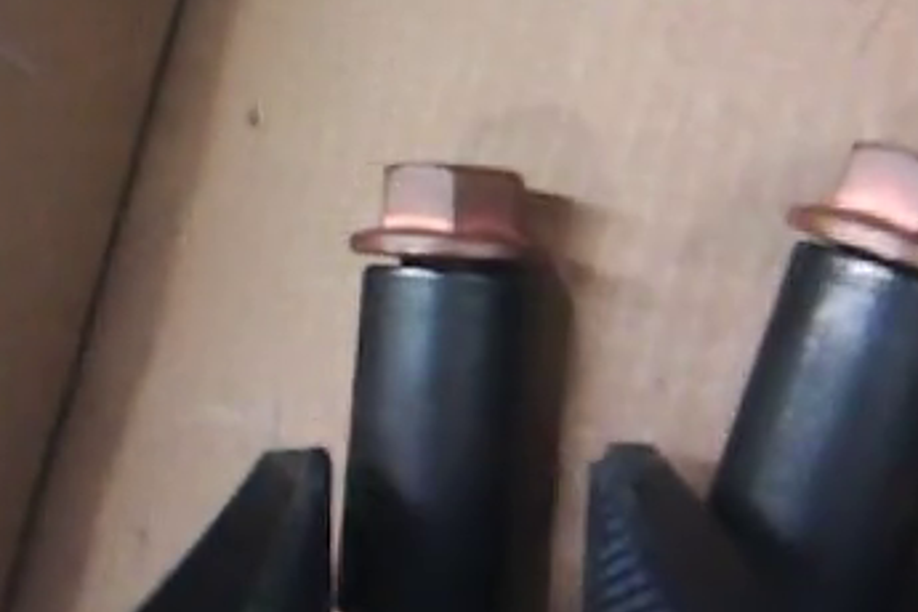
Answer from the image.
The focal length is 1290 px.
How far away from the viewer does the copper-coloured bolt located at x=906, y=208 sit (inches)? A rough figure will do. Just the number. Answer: 4
